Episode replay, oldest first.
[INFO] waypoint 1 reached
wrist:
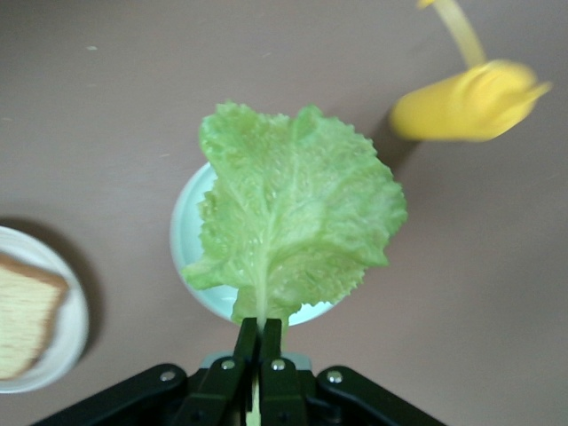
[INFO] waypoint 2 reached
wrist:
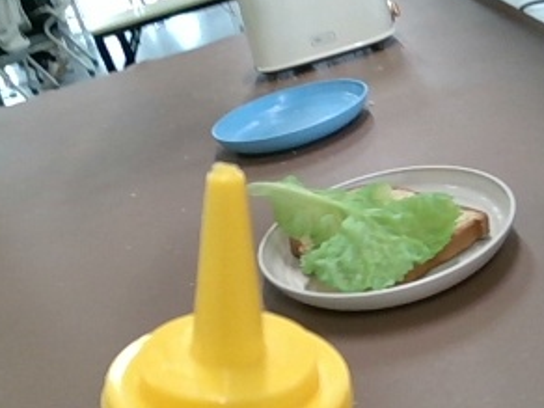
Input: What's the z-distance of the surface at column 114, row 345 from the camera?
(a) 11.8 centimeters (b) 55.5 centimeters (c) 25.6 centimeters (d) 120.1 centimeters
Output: b
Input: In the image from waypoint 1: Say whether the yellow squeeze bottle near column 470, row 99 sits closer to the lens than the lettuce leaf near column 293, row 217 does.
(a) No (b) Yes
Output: a
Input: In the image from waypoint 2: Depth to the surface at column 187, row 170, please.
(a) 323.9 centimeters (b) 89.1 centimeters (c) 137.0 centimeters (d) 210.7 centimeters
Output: b
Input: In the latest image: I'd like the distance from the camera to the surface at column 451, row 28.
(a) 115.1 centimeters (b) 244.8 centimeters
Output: a
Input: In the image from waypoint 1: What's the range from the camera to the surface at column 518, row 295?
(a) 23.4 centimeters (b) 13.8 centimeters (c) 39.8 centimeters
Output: c
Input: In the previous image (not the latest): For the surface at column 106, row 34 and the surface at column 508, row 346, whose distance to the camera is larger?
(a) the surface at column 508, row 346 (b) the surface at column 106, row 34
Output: a
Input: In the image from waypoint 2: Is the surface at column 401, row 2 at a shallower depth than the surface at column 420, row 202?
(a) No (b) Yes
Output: a
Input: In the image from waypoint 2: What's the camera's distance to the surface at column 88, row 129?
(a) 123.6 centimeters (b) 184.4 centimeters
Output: a
